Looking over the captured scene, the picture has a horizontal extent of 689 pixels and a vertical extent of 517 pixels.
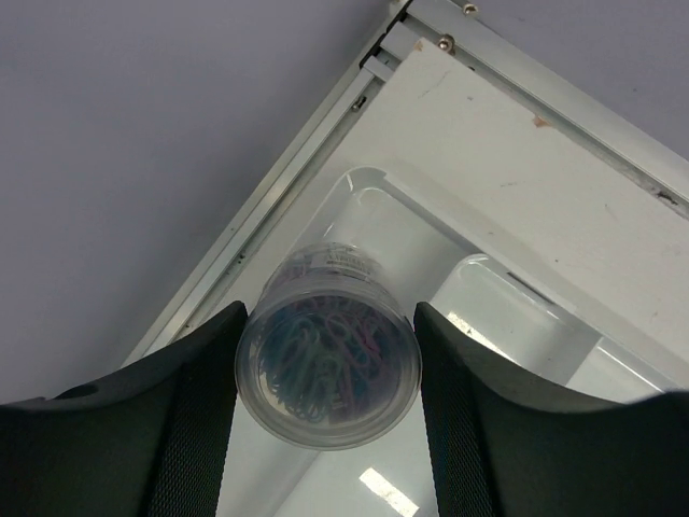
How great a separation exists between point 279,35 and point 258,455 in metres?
0.24

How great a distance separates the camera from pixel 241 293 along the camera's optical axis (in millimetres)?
265

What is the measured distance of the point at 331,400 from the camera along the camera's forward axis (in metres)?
0.13

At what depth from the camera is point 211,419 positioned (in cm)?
10.5

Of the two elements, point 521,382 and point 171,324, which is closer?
point 521,382

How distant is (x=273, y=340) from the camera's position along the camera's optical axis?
127mm

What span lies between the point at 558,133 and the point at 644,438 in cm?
25.5

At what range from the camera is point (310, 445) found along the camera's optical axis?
131 millimetres

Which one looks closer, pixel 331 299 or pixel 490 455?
pixel 490 455

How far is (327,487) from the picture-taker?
248 mm

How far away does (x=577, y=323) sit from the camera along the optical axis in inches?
8.77

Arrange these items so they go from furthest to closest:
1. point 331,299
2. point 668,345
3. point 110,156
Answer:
point 668,345 > point 110,156 > point 331,299

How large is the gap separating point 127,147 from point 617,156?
0.28 metres

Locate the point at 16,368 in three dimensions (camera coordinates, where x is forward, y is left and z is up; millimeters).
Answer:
(215, 174, -56)

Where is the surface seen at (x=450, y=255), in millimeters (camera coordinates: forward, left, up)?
(247, -58, 4)

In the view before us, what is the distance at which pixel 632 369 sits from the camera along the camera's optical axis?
0.766 ft

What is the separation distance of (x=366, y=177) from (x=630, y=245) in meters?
0.16

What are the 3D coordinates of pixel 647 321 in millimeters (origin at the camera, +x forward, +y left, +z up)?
(239, -171, -34)

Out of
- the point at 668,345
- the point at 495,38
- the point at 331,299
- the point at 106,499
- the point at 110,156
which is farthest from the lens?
the point at 495,38

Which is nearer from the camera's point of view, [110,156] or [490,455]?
[490,455]

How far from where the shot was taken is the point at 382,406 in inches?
5.09

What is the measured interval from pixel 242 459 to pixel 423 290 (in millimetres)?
152

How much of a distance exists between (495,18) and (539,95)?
0.182 feet
